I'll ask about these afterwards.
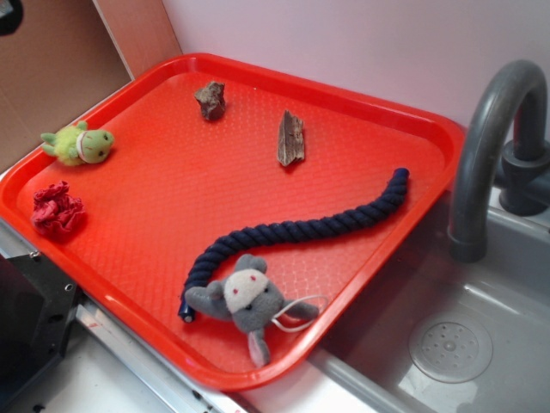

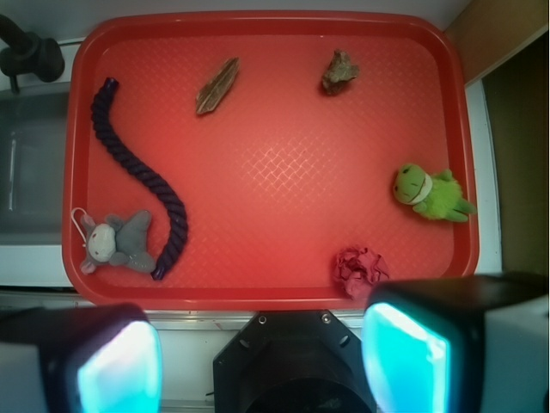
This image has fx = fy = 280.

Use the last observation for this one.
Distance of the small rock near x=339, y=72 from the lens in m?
around 0.268 meters
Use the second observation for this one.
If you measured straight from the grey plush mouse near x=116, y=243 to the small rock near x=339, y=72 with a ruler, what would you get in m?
around 0.261 meters
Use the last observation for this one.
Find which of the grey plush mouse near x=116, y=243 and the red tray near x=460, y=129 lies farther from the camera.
the red tray
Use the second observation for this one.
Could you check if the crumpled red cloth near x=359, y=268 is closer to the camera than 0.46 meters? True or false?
true
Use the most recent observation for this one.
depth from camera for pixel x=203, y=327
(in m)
around 0.277 meters
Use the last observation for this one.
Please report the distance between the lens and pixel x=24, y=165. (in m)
around 0.295 meters
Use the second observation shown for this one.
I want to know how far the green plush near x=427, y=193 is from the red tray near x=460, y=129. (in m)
around 0.088 meters
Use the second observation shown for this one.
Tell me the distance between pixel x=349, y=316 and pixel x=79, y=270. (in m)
around 0.264 meters
